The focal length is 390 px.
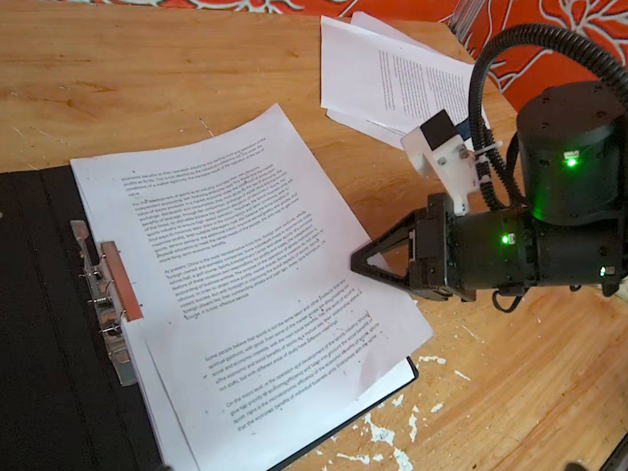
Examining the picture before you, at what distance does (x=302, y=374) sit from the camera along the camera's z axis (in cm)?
33.2

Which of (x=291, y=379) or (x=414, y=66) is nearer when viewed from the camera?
(x=291, y=379)

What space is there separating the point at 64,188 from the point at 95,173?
1.10 inches

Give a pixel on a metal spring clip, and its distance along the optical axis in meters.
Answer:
(111,295), 0.331 meters

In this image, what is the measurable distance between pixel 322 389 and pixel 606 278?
0.755ft

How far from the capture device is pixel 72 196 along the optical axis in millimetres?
372

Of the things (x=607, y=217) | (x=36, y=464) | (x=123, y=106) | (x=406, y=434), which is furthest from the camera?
(x=123, y=106)

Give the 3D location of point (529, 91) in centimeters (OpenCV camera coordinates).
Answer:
(43.8, -27.1, 74.7)

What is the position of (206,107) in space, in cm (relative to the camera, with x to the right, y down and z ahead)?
(-11.9, -13.7, 48.0)

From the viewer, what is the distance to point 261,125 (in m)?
0.488

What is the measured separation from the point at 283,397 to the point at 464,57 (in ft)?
2.329

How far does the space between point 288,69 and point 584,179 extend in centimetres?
44.8

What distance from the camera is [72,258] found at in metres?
0.342

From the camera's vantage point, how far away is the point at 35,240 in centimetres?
34.4

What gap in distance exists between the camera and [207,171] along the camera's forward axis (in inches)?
16.75

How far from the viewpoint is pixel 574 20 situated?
658 mm

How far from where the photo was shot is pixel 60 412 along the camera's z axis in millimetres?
282

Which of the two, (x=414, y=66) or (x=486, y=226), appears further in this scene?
(x=414, y=66)
